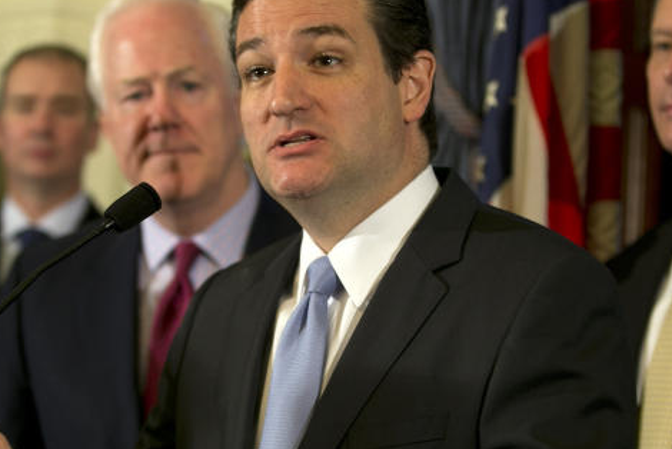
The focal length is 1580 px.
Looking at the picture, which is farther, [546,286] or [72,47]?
[72,47]

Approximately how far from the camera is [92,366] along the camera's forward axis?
2972 mm

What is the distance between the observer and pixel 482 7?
3814mm

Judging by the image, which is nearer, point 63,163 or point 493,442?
point 493,442

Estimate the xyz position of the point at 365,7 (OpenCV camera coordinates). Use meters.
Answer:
(0.04, -0.30, 2.22)

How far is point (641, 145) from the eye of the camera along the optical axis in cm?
393

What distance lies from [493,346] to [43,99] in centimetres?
246

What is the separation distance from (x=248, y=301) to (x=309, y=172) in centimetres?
24

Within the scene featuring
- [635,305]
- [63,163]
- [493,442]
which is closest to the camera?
[493,442]

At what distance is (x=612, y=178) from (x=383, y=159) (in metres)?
1.36

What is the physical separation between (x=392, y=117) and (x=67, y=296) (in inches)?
42.5

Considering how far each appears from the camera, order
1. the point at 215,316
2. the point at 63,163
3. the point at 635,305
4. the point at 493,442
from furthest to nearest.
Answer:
the point at 63,163 > the point at 635,305 > the point at 215,316 > the point at 493,442

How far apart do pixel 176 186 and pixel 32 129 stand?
112cm

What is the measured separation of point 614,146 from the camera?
3449 mm

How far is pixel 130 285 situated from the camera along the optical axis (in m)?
3.07

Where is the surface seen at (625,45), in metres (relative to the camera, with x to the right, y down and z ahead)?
(0.71, -0.44, 3.94)

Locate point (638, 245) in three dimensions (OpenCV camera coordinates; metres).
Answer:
(0.58, 0.04, 3.07)

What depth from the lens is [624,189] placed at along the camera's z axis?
12.9ft

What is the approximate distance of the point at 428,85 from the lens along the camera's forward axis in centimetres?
229

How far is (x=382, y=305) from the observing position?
204 centimetres

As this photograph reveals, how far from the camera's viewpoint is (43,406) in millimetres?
2978

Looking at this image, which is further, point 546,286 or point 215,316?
point 215,316

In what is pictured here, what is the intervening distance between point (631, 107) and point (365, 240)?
1950mm
